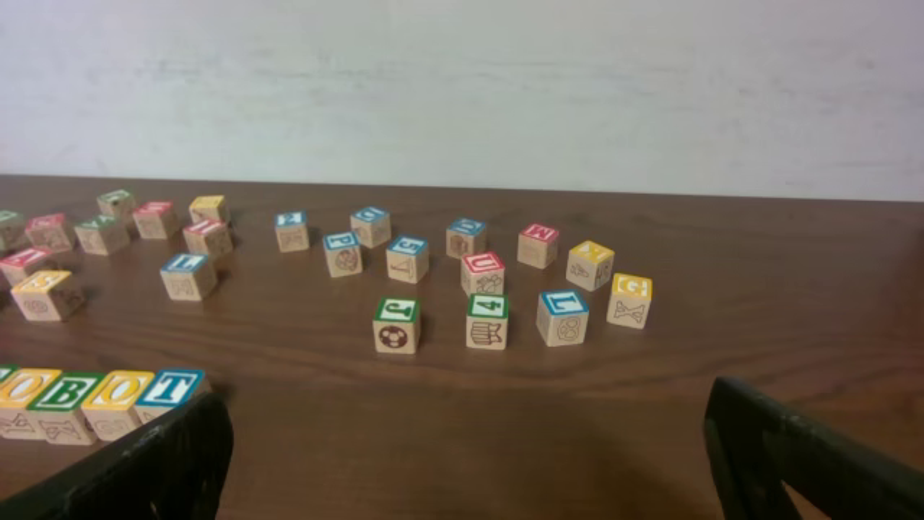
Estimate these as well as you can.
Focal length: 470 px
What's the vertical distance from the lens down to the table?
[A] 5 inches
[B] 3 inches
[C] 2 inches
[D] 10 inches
D
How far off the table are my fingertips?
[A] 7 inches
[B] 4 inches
A
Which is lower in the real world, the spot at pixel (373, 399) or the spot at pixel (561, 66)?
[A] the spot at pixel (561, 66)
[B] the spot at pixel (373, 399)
B
